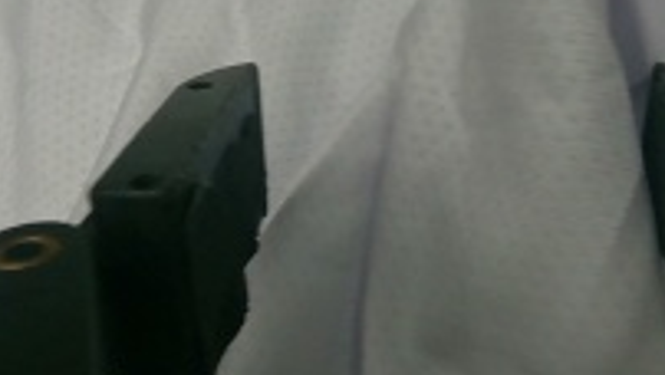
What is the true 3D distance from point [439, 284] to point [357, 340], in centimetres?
1.7 cm
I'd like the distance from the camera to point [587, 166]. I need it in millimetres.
99 mm
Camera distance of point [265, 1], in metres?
0.148 m
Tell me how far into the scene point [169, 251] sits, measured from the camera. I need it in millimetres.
78 mm
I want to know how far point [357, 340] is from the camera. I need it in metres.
0.111 m
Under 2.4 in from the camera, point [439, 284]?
Nope
